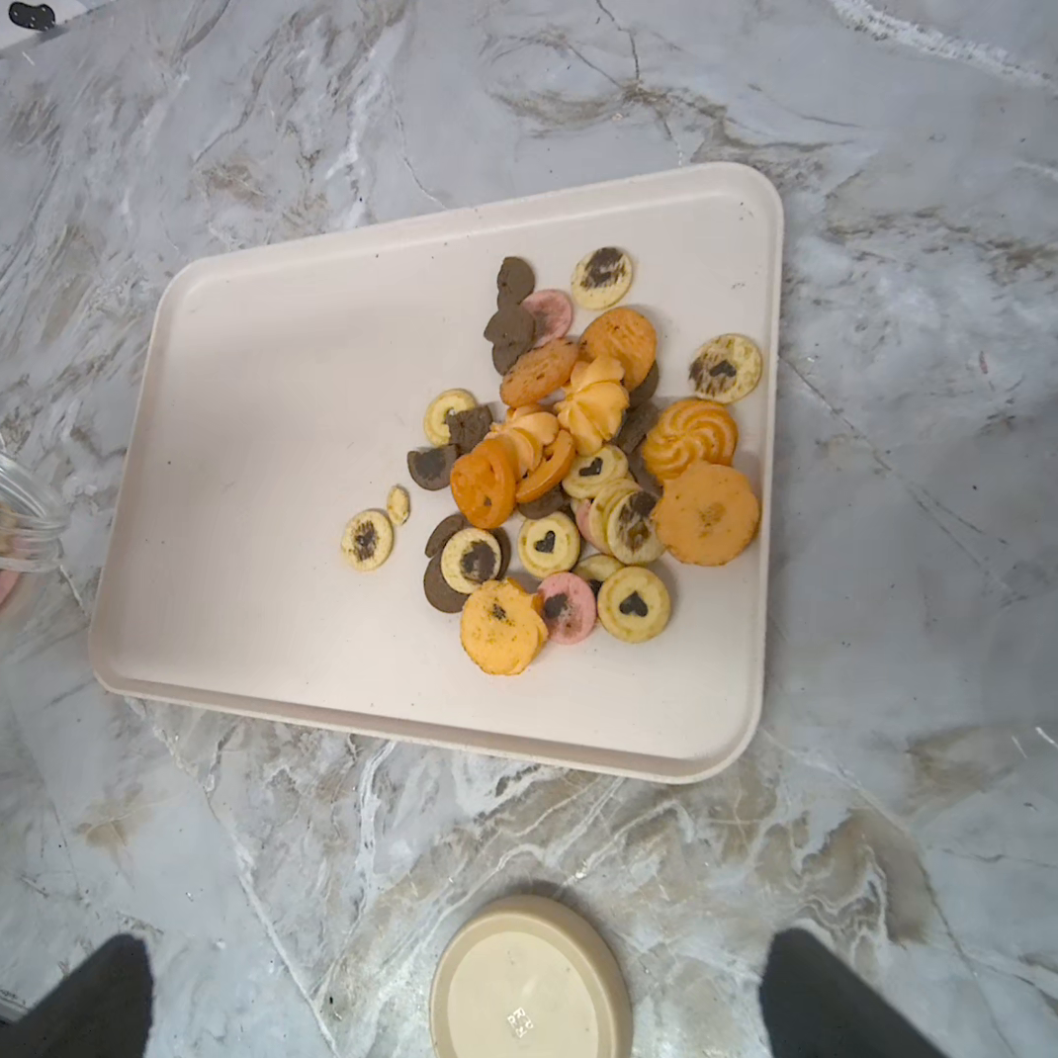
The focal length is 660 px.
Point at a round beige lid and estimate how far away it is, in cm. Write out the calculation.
Pixel: (529, 1011)
Opposite edges: (430, 1021), (629, 1021)
Apparent size = 629 - 430 = 199 px
Physical size: about 8.2 cm
Distance from the camera = focal length * physical size / apparent size = 660 * 8.2 / 199 = 27.2 cm
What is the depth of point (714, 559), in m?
0.276
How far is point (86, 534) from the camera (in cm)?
45.0
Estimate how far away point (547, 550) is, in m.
0.308
